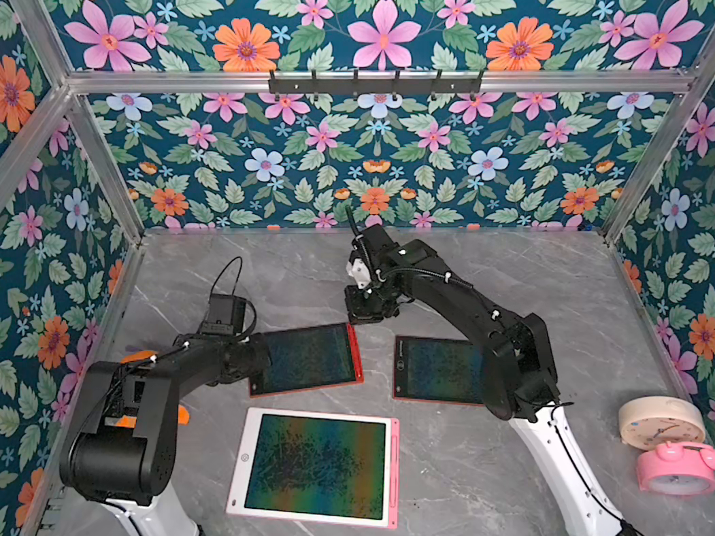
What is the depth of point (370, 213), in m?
1.231
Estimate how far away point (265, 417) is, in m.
0.922
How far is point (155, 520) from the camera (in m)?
0.544
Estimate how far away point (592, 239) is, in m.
1.232
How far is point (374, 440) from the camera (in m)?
0.911
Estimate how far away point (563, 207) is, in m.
1.213
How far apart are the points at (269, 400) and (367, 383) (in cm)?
19.0
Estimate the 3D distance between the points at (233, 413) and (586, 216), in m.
0.957
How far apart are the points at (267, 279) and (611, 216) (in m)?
0.851
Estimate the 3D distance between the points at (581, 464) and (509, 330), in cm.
20.8
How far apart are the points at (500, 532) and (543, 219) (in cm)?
75.2
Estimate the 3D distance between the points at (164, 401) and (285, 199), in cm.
76.1
